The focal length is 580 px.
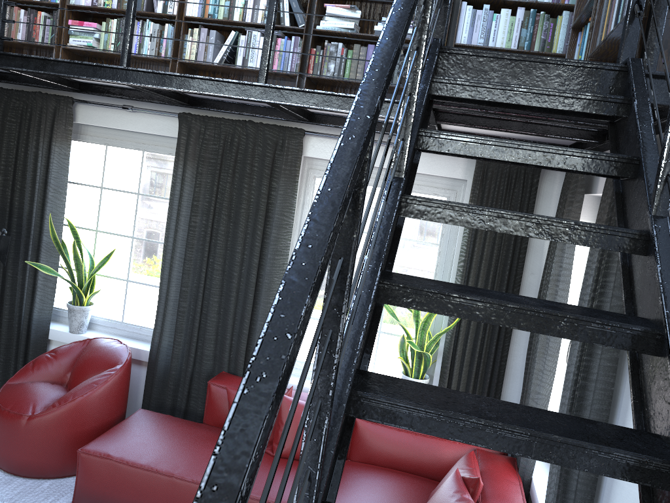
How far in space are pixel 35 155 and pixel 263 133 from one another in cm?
180

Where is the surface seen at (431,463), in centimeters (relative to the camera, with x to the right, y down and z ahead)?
(59, 143, 352)

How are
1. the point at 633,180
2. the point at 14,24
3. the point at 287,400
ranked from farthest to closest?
1. the point at 14,24
2. the point at 287,400
3. the point at 633,180

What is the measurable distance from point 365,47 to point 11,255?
3.09 metres

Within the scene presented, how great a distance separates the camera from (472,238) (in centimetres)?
378

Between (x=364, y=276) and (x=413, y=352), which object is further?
(x=413, y=352)

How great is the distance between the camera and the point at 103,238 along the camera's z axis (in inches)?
180

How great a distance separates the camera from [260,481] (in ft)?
10.6

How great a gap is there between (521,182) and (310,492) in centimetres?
314

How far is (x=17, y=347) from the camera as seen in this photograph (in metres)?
4.49

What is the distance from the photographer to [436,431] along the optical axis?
3.29 feet

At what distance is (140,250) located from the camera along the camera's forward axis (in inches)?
178

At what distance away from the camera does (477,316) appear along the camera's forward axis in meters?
1.16

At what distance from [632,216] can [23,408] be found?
11.8ft

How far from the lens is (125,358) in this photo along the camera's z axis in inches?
154

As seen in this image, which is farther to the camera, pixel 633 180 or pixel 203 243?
pixel 203 243

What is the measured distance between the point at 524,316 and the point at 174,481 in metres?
2.69

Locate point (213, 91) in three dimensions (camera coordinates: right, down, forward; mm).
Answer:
(-668, -753, 3193)

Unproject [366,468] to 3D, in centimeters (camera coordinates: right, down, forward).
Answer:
(19, 146, 353)

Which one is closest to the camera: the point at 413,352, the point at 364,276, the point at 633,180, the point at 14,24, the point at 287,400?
the point at 364,276

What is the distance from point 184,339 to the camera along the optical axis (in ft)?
13.8

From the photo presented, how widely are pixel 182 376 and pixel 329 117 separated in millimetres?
2153

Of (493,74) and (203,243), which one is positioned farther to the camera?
(203,243)
